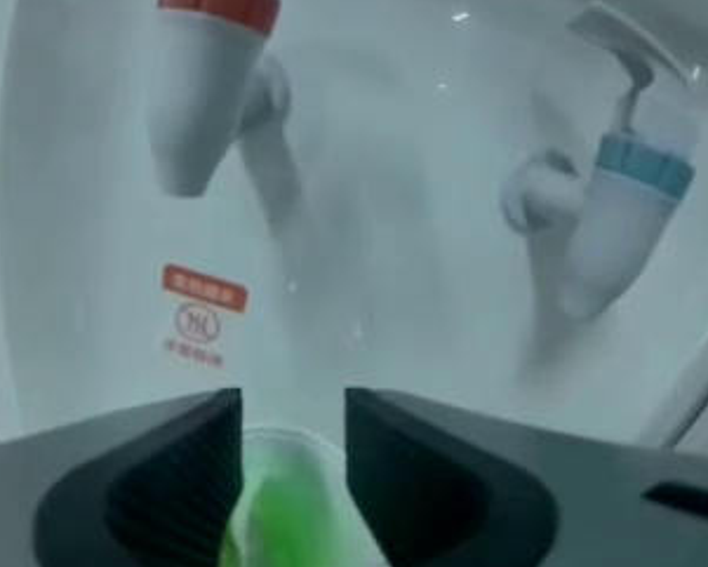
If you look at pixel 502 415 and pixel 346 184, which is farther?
pixel 502 415

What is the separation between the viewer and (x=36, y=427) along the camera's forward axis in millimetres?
132

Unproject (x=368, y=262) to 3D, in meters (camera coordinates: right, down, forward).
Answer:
(0.005, -0.008, 0.129)

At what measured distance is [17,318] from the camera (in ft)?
0.34

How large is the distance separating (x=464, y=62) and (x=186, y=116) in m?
0.09

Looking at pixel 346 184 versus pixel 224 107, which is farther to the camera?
pixel 346 184

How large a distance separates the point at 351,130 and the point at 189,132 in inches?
2.40

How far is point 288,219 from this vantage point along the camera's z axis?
120mm

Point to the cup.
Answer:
(295, 539)

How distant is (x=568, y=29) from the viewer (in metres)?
0.10

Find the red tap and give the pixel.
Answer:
(215, 62)

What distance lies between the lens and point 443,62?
10.0 centimetres

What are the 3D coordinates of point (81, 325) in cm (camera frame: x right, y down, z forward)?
(-11.6, 2.3, 12.8)

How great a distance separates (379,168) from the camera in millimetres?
114

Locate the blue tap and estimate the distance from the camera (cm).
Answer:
[622, 203], 7.4 cm

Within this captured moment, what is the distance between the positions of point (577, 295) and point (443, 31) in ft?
0.29

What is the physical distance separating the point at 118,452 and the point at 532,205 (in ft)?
0.46

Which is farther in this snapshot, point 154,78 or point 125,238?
point 125,238

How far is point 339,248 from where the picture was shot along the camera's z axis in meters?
0.13

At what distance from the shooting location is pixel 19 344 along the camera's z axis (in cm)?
10.9
